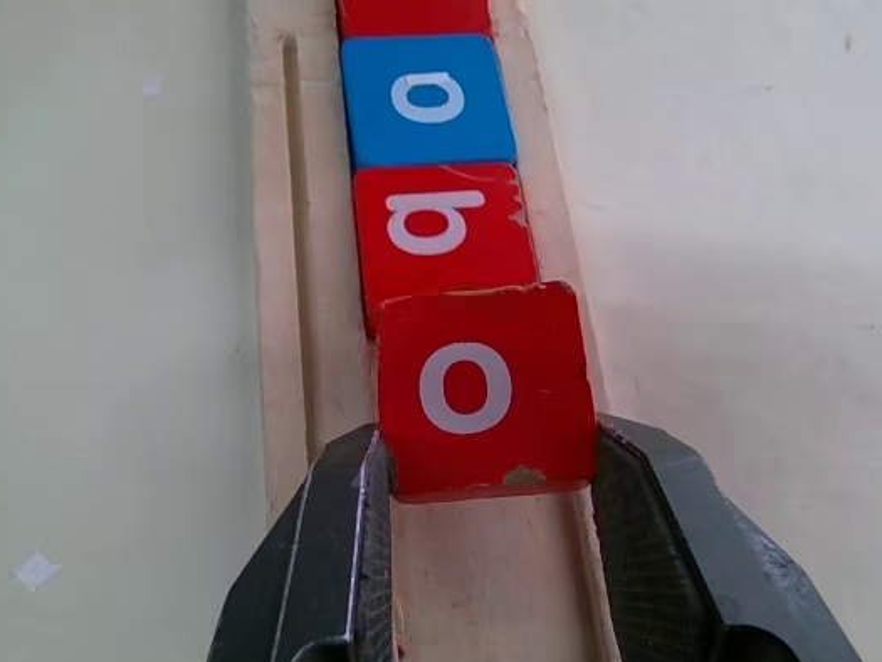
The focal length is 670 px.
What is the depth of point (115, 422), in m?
0.12
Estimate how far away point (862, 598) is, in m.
0.12
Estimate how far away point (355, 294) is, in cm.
12.5
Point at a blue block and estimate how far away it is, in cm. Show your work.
Position in the image: (444, 79)
Edge pixels: (346, 103), (504, 97)
Size in pixels = √((504 − 346)² + (103 − 97)²) = 158 px
Physical size ≈ 3.1 cm
Distance from the camera = focal length × physical size ÷ size in pixels = 670 × 3.1 ÷ 158 = 13.1 cm
